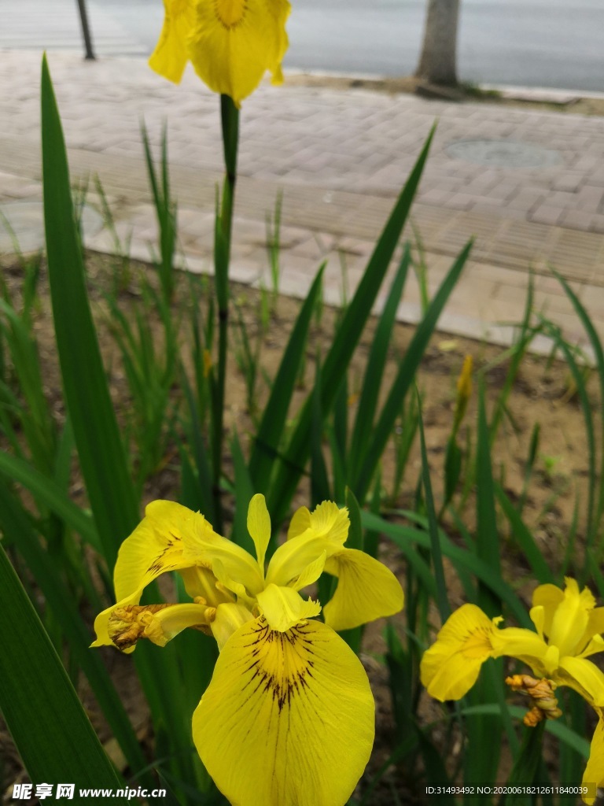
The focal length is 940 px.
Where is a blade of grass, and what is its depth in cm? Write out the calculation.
Location: (345, 344)
Opposite edges: (274, 518), (432, 128)
Size in pixels = √((432 − 274)² + (518 − 128)²) = 421 px
Physical size ≈ 33.4 cm
Distance from the camera = focal length × physical size / size in pixels = 940 × 33.4 / 421 = 74.6 cm
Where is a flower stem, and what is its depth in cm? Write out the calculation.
Location: (225, 289)
Opposite edges: (215, 527), (228, 98)
Size in pixels = √((228 − 215)² + (527 − 98)²) = 429 px
Physical size ≈ 30.7 cm
Distance from the camera = focal length × physical size / size in pixels = 940 × 30.7 / 429 = 67.3 cm
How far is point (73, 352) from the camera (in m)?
0.583
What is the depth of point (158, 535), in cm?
50.9
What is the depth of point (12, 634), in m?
0.444
